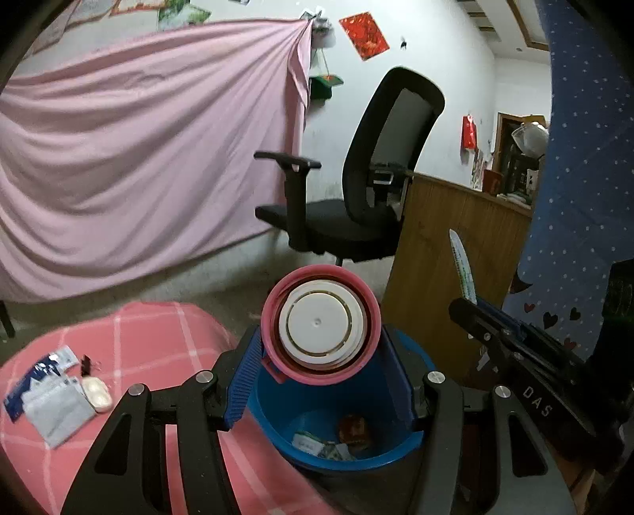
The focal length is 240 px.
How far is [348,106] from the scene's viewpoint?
1.141 metres

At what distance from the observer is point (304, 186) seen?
63.1 cm

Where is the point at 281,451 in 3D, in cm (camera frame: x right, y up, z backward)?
(-3.8, -18.8, -19.5)

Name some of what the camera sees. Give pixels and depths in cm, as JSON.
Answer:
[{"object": "slim white sachet", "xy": [463, 266], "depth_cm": 15.9}, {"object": "blue bin", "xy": [277, 412], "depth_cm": 38.2}, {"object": "pink-rimmed round container", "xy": [321, 321], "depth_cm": 11.3}, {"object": "pink checked cloth", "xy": [159, 337], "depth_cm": 25.9}]

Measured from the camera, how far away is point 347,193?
58.2 centimetres

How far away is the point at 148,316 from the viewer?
0.287 metres

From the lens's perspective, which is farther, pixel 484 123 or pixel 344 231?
pixel 484 123

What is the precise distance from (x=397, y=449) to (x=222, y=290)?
117.3 centimetres

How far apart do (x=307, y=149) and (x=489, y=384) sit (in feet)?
3.962

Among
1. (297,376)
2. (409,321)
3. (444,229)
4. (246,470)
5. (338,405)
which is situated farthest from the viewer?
(409,321)

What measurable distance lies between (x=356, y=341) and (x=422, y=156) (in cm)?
202.3

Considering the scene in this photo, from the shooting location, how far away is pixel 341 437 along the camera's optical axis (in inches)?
16.41

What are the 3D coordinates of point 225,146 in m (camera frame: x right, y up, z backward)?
(-0.392, 0.511, -0.889)

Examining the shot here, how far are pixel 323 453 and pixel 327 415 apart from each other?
0.099m

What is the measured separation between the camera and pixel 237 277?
48.59 inches

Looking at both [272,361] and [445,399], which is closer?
[445,399]

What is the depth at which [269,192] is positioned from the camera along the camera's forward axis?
1126 mm

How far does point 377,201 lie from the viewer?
2.093ft
